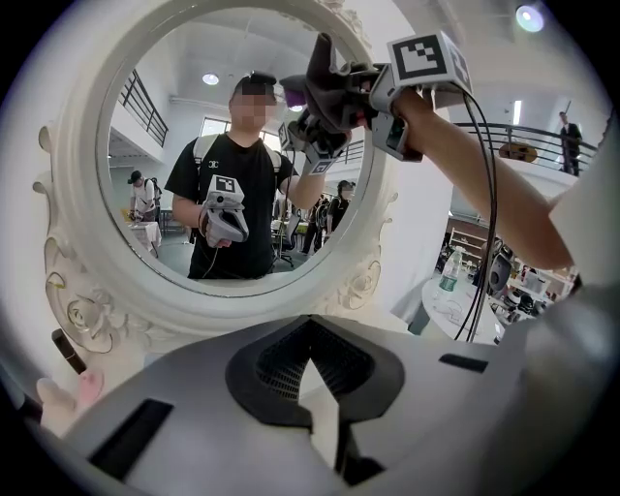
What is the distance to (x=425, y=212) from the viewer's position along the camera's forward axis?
0.55m

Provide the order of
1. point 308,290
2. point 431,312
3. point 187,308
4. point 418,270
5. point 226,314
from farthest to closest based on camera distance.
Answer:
point 418,270
point 431,312
point 308,290
point 226,314
point 187,308

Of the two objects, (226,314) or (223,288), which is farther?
(223,288)

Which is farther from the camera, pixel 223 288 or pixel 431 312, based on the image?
pixel 431 312

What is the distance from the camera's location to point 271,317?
204 millimetres

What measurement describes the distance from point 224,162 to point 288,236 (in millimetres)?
2427

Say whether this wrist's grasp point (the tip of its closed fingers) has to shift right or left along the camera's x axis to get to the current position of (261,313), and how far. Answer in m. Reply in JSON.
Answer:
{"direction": "left", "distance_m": 0.077}

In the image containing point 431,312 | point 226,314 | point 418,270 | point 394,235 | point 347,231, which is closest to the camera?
point 226,314

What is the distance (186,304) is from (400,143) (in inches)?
13.05

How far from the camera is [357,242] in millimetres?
275

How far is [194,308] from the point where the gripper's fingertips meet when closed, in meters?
0.15

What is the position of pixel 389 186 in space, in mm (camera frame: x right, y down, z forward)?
(176, -129, 282)

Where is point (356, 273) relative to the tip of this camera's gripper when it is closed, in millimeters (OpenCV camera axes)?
(96, 8, 201)

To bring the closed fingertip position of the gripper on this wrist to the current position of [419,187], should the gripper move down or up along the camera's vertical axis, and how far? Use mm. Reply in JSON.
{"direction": "up", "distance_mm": 262}

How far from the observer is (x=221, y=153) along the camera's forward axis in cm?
41.7

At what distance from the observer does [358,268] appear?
313 mm

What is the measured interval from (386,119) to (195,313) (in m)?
0.34

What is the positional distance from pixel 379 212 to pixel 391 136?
16.2 centimetres

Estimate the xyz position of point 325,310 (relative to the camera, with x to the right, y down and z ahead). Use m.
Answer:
(0.037, 0.140, 0.298)

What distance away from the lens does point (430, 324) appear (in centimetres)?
57.2

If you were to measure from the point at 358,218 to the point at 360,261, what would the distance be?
93 mm

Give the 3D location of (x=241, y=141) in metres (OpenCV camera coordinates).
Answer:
(-0.243, -0.377, 0.438)

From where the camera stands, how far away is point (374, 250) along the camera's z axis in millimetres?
324

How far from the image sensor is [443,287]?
0.61 m

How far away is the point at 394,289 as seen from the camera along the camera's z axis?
21.95 inches

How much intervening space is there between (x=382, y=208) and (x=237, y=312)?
12.79 inches

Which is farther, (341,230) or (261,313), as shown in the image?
(341,230)
